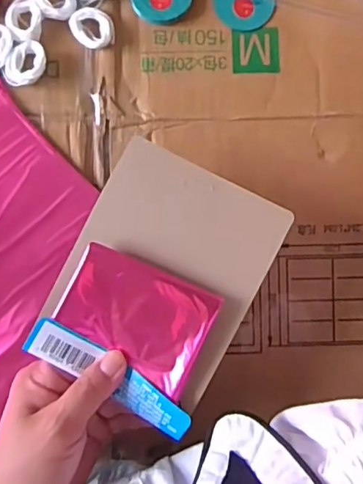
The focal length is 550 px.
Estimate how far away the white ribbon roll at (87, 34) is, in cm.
38.4
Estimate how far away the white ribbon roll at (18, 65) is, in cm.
38.0
